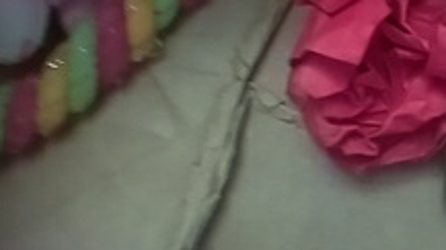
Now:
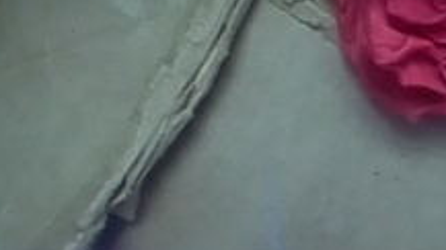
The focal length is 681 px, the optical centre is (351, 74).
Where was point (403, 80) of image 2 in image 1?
[346, 152]
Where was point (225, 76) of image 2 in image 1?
[236, 166]
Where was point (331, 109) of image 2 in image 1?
[311, 174]
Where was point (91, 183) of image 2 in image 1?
out of view
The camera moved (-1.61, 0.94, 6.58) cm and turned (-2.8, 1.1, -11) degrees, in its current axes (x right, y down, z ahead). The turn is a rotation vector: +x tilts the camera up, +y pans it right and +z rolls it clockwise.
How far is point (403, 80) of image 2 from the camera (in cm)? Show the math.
In image 1: (346, 152)
Lens distortion: small
With the camera's turn undone = (346, 152) rotated by (2.8, -1.1, 11) degrees = (321, 115)
Disparity in x = 321 - 403 = -82 px
Pixels from centre = 321 - 351 = -30 px
Depth = (focal length × move right - pixels from centre × move ahead) / disparity = (681 × (-1.61) - (-30) × 6.58) / (-82) = (-1096.41 - (-197.4)) / (-82) = -899.01 / (-82) = 11.0 cm
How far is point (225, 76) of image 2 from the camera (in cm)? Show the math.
In image 1: (236, 166)
Lens distortion: small
With the camera's turn undone = (236, 166) rotated by (2.8, -1.1, 11) degrees = (211, 108)
Disparity in y = 108 - 76 = 32 px
Pixels from centre = 108 - 74 = 34 px
Depth = (focal length × move down - pixels from centre × move ahead) / disparity = (681 × 0.94 - 34 × 6.58) / 32 = (640.14 - 223.72) / 32 = 416.42 / 32 = 13.0 cm
